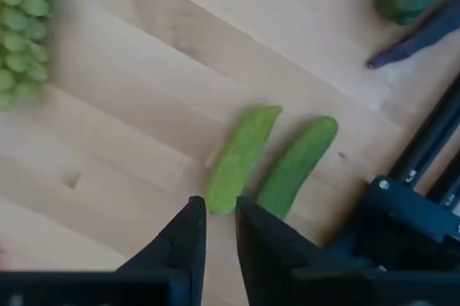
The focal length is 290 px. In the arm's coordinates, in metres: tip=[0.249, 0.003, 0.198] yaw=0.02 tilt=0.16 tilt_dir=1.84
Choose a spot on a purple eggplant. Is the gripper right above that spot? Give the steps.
Purple eggplant: at (443, 23)
Going straight down, the gripper lands at: (212, 137)
Offset right in the image ≈ 0.213 m
Offset up in the image ≈ 0.112 m
Image right, in the arm's axes = (cos(yaw), sin(yaw)) = (cos(0.02), sin(0.02)) = (1.000, 0.020)
Image up, in the arm's axes = (-sin(yaw), cos(yaw)) = (-0.020, 1.000)
Move = offset right * image right + offset up * image up = 0.213 * (1.000, 0.020) + 0.112 * (-0.020, 1.000) = (0.211, 0.116) m
Goal = tip + move = (0.249, 0.003) + (0.211, 0.116) = (0.460, 0.119) m
Length of the move = sqrt(0.211^2 + 0.116^2) = 0.241 m
Lined up (within 0.02 m)? 0.241 >= 0.02, so no
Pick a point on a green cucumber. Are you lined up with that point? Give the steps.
Green cucumber: at (241, 155)
Going straight down, the gripper lands at: (212, 137)
Offset right in the image ≈ 0.028 m
Offset up in the image ≈ -0.013 m
Image right, in the arm's axes = (cos(yaw), sin(yaw)) = (cos(0.02), sin(0.02)) = (1.000, 0.020)
Image up, in the arm's axes = (-sin(yaw), cos(yaw)) = (-0.020, 1.000)
Move = offset right * image right + offset up * image up = 0.028 * (1.000, 0.020) + (-0.013) * (-0.020, 1.000) = (0.028, -0.012) m
Goal = tip + move = (0.249, 0.003) + (0.028, -0.012) = (0.277, -0.009) m
Length of the move = sqrt(0.028^2 + (-0.012)^2) = 0.030 m
Lined up (within 0.02 m)? 0.030 >= 0.02, so no
